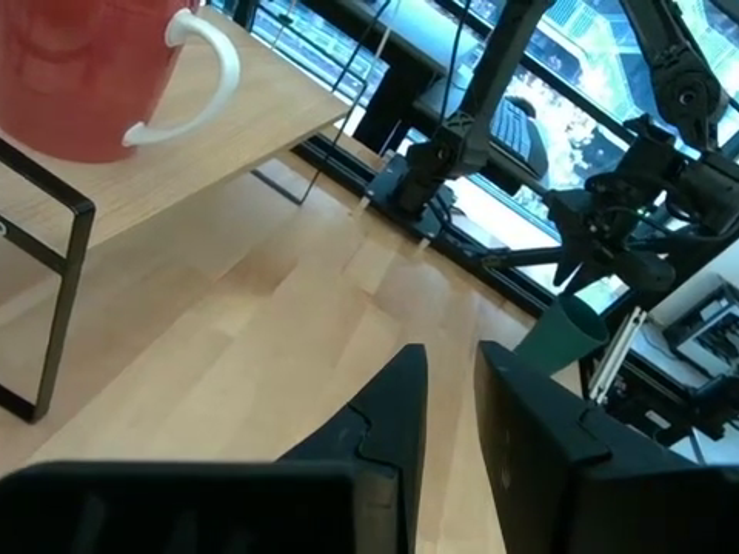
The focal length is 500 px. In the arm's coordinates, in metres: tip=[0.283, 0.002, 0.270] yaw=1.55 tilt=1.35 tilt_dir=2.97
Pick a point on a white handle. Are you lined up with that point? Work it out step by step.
White handle: at (228, 73)
Where the gripper would land if lowered straight down: below the picture
Gap right in the picture ≈ -0.092 m
Gap up in the picture ≈ 0.187 m
Picture right, in the arm's axes = (cos(yaw), sin(yaw)) = (cos(1.55), sin(1.55)) = (0.021, 1.000)
Picture up, in the arm's axes = (-sin(yaw), cos(yaw)) = (-1.000, 0.021)
Move = gap right · picture right + gap up · picture up = -0.092 · (0.021, 1.000) + 0.187 · (-1.000, 0.021) = (-0.189, -0.088) m
Target = tip + move = (0.283, 0.002) + (-0.189, -0.088) = (0.094, -0.086) m
Distance to move = √((-0.189)² + (-0.088)²) = 0.208 m
Lined up (within 0.02 m)? 0.208 ≥ 0.02, so no
